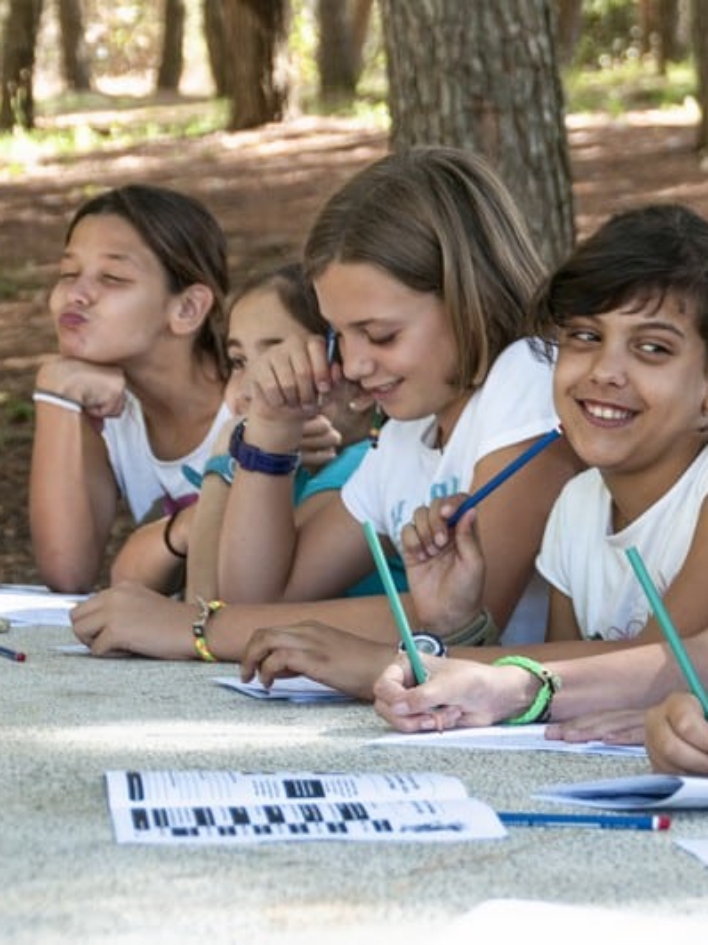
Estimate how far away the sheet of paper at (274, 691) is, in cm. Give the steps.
Edges: (212, 680), (350, 699)
Physical size across the line of sight ≈ 21.8 cm
Size in pixels = √((350 - 212)² + (699 - 680)²) = 139 px
Focal length ≈ 2070 px
Depth = focal length × physical size / size in pixels = 2070 × 21.8 / 139 = 324.6 cm
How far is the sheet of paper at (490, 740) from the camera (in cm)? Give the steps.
Edges: (374, 738), (645, 750)
Physical size across the line of sight ≈ 35.0 cm
Size in pixels = √((645 - 374)² + (750 - 738)²) = 271 px
Depth = focal length × physical size / size in pixels = 2070 × 35.0 / 271 = 267.3 cm
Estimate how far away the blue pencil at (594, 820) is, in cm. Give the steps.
Edges: (500, 820), (671, 822)
Physical size across the line of sight ≈ 17.6 cm
Size in pixels = √((671 - 500)² + (822 - 820)²) = 171 px
Depth = focal length × physical size / size in pixels = 2070 × 17.6 / 171 = 213.1 cm
